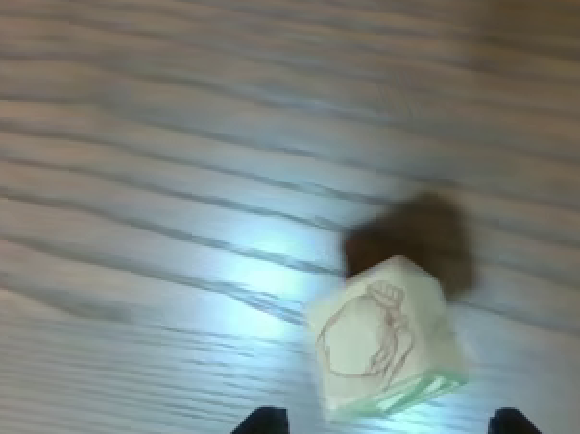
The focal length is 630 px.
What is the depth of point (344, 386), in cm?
15.6
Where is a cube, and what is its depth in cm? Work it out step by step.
Position in the image: (390, 361)
Endpoints: (358, 275), (403, 408)
Size in the image = sqrt((403 - 358)^2 + (408 - 275)^2) = 140 px
Physical size: about 3.5 cm
Distance = focal length * physical size / size in the image = 630 * 3.5 / 140 = 15.8 cm
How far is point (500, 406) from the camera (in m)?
0.196
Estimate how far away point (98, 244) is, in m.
0.191
